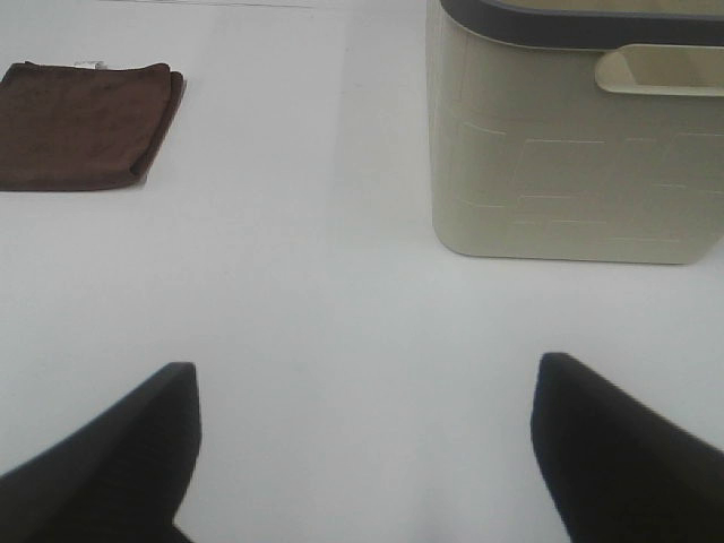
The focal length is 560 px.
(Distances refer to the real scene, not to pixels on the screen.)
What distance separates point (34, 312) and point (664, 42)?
0.422 meters

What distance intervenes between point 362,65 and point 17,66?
345mm

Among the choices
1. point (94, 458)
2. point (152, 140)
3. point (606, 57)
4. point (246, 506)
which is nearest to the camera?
point (94, 458)

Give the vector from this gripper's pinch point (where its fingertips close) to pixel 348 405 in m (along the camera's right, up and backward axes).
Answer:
(-0.009, -0.067, -0.244)

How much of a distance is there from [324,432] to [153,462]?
0.885 ft

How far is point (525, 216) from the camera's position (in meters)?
0.391

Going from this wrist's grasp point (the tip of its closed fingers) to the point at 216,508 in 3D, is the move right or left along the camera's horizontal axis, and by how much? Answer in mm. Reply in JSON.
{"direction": "left", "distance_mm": 83}

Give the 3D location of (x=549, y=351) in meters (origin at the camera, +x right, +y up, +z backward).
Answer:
(0.129, -0.068, -0.391)

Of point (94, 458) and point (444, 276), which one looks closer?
point (94, 458)

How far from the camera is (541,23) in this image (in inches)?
10.64

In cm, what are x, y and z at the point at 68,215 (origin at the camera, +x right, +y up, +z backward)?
(-23.7, 3.0, -46.1)

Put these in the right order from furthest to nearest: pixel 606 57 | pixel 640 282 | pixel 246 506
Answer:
pixel 640 282
pixel 246 506
pixel 606 57

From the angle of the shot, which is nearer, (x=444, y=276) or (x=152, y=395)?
(x=152, y=395)

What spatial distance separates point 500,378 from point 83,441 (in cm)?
32.6

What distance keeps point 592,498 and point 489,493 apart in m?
0.258

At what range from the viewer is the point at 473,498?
330 millimetres

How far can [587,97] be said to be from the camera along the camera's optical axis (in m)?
0.304

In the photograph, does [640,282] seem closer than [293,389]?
No

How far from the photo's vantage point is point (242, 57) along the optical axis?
1.987 feet

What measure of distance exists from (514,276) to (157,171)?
1.027 ft

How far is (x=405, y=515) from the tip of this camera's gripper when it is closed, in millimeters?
236

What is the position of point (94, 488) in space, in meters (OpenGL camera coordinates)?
(-0.035, -0.031, -0.076)

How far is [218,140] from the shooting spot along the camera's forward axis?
0.522 metres

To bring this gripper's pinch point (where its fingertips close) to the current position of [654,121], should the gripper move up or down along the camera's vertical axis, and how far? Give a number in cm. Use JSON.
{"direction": "up", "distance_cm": 10.3}

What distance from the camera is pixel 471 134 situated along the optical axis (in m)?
0.339

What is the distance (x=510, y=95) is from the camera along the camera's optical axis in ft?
1.010

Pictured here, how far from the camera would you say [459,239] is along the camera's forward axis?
1.386 ft
